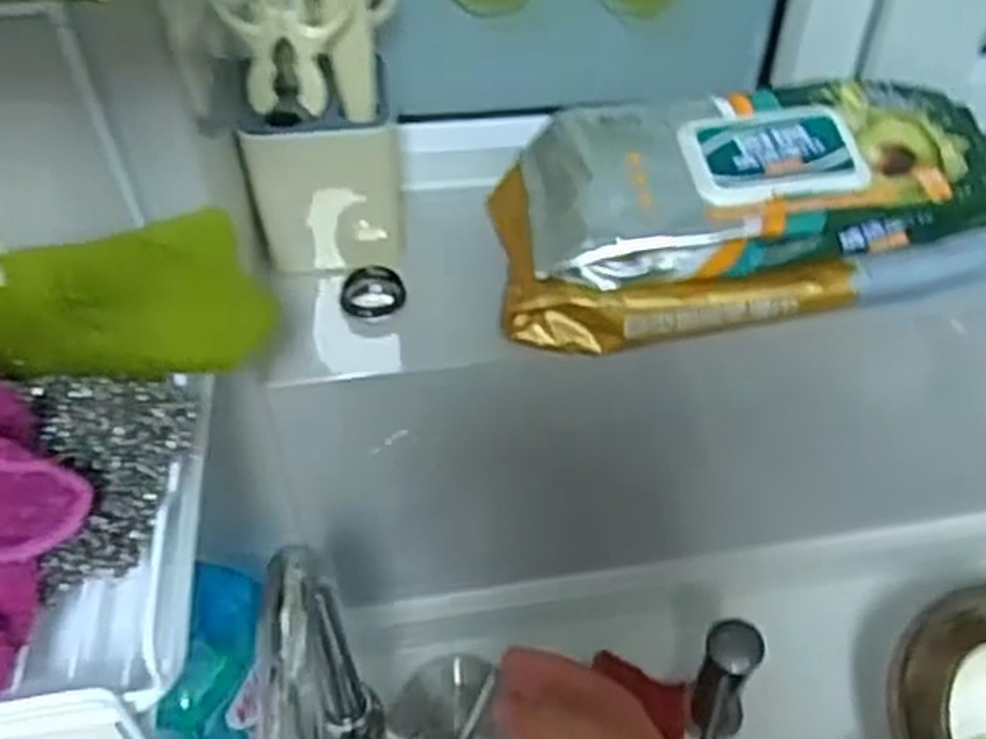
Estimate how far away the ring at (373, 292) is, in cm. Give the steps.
Opposite edges: (339, 295), (407, 295)
Physical size: about 3.8 cm
Size in the image = 407 - 339 = 68 px
Focal length: about 1030 px
Depth = focal length * physical size / size in the image = 1030 * 3.8 / 68 = 57.6 cm
